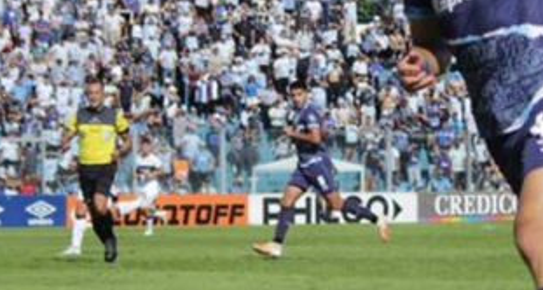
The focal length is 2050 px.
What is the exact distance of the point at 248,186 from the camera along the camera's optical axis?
43300 mm

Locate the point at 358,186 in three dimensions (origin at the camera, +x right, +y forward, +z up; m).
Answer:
(1.88, 44.14, -0.88)

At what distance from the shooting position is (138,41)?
48.1 meters

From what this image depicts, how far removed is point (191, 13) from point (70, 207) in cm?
929

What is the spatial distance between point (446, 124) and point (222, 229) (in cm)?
756

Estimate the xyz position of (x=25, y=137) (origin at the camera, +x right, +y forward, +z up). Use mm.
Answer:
(-4952, 41261, 158)

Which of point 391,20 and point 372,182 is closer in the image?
point 372,182

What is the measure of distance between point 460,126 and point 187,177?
6822 millimetres

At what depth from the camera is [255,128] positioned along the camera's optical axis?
1693 inches

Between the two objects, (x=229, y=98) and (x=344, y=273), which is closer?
(x=344, y=273)

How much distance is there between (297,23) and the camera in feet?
173

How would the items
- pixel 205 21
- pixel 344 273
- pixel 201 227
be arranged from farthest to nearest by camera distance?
pixel 205 21 → pixel 201 227 → pixel 344 273

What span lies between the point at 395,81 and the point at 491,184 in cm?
466

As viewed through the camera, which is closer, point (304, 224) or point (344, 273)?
point (344, 273)

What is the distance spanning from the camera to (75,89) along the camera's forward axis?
45.0m

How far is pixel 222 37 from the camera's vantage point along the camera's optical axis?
49.7 m

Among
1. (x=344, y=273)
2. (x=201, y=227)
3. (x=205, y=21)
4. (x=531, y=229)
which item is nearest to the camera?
(x=531, y=229)

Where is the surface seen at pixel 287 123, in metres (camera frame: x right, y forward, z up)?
(0.34, 44.53, 0.47)

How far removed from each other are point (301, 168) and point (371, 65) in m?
22.7

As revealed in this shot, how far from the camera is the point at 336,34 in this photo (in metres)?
52.7

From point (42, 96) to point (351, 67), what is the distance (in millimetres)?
10045

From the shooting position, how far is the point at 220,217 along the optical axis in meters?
43.7

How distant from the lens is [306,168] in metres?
28.5
